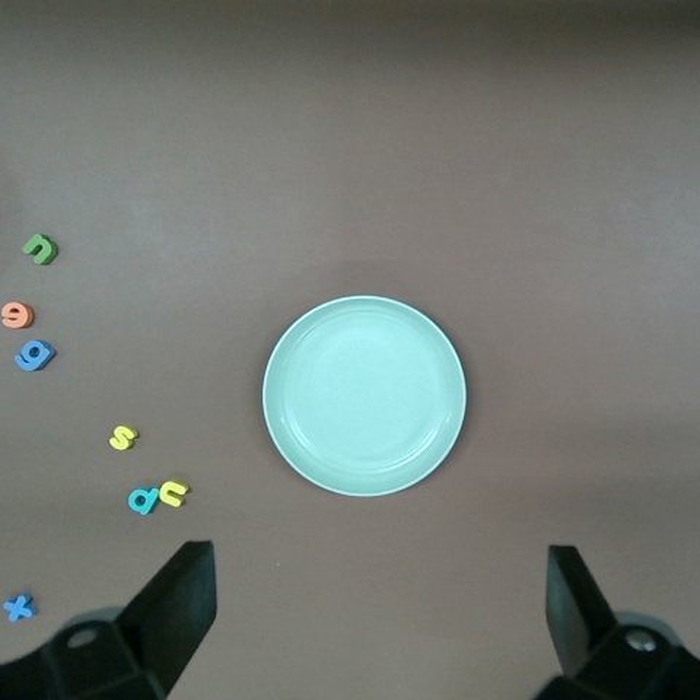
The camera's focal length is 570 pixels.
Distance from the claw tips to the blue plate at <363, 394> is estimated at 0.413 m.
